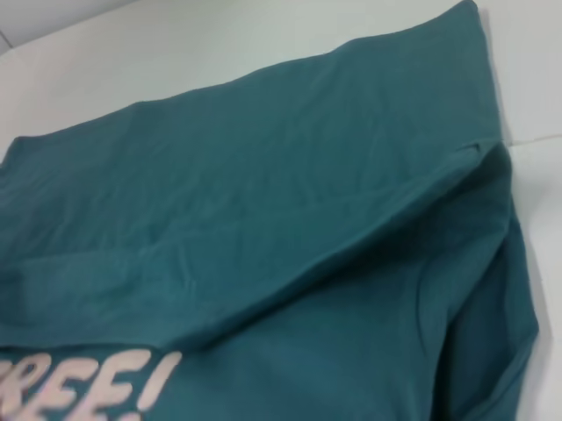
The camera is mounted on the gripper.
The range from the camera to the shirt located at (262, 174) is 0.406 meters.
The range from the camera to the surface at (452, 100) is 0.384 meters.
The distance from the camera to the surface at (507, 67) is 0.389 meters.
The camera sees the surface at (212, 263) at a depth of 0.352 meters.
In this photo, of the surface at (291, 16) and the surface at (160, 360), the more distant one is the surface at (291, 16).
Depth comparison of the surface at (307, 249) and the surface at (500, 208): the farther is the surface at (307, 249).
